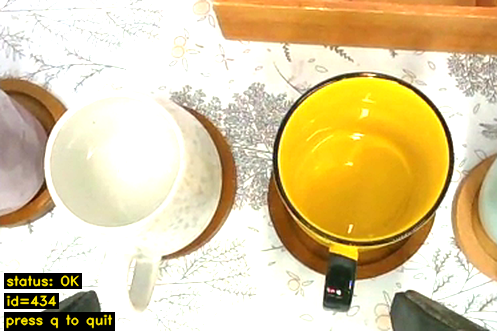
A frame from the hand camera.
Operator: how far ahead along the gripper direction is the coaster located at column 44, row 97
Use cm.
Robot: Moving straight along its axis, the tool tip reaches the level of the coaster located at column 44, row 97 after 23.5 centimetres.
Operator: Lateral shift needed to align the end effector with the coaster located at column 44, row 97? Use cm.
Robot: Seen from the wrist camera, the coaster located at column 44, row 97 is offset from the fingertips by 14.7 centimetres to the left.
